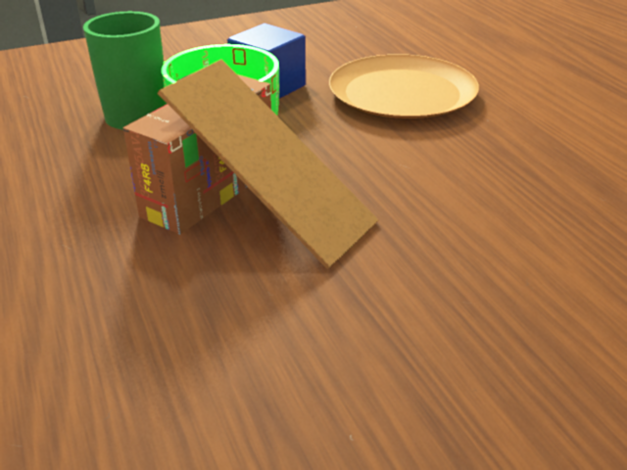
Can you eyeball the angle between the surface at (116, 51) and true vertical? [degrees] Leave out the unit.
1
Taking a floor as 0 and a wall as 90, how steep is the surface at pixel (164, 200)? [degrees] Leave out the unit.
90
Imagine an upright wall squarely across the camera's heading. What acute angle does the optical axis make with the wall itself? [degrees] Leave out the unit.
54
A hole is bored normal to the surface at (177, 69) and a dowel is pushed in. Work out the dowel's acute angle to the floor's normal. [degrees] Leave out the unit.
89
